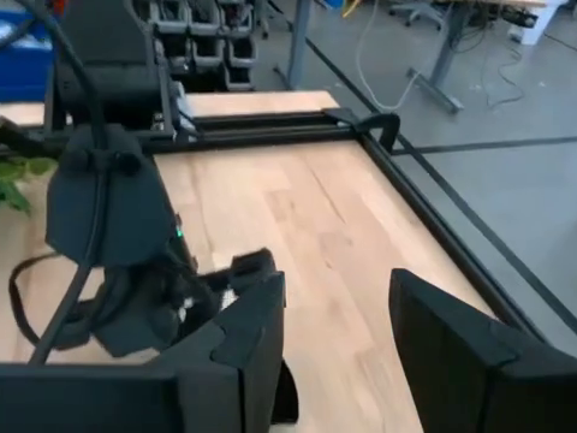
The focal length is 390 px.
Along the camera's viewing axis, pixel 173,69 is 2.04 m out.
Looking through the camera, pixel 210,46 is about 2.07 m away.
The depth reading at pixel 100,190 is 0.20 m.
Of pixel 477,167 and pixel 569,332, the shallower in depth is pixel 569,332.
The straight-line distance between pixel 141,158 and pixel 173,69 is 2.05 m.
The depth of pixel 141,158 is 0.21 m.
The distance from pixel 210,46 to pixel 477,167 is 1.68 m.
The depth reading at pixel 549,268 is 1.75 m.
